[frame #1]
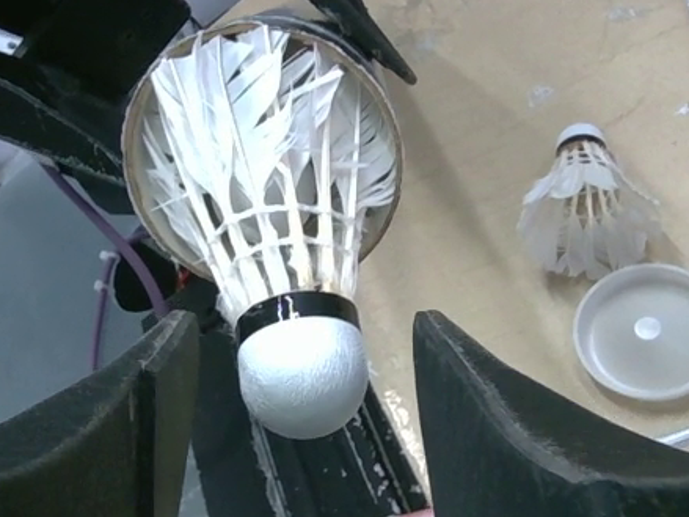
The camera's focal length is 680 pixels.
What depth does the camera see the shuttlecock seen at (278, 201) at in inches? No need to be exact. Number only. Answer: 6
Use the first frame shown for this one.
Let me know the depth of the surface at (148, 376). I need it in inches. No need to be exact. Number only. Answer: 4
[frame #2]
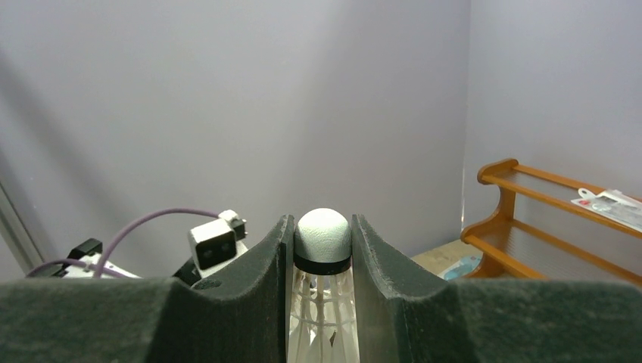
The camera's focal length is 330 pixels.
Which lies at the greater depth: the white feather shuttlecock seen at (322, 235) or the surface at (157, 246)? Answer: surface at (157, 246)
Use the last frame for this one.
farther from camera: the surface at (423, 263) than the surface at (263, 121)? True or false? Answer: true
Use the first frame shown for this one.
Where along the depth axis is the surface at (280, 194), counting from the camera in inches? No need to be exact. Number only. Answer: 6
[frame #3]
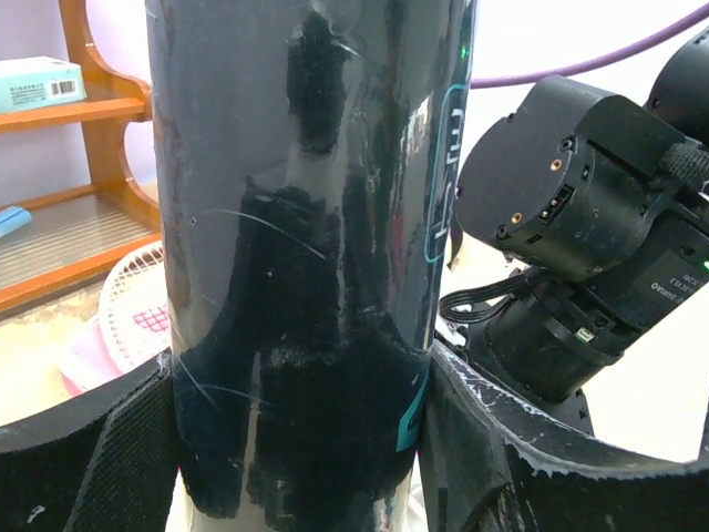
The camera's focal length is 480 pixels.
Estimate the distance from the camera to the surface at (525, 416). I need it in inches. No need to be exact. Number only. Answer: 4
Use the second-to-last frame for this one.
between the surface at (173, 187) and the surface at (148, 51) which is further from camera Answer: surface at (173, 187)
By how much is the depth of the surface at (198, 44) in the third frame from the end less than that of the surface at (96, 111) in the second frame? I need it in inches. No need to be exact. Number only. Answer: 18
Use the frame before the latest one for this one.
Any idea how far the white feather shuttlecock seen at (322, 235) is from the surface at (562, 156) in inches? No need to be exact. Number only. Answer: 28
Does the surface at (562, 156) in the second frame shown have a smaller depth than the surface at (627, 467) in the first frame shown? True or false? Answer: false
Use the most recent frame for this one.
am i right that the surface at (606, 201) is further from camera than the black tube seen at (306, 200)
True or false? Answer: true
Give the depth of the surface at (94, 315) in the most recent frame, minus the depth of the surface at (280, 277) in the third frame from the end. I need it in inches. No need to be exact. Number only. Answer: 11
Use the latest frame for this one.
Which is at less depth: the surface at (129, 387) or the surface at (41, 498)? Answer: surface at (41, 498)
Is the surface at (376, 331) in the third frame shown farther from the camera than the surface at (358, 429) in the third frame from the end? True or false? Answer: false
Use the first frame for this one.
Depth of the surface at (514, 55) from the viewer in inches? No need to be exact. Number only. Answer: 18
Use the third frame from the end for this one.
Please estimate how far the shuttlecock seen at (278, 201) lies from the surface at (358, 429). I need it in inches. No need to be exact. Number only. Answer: 10
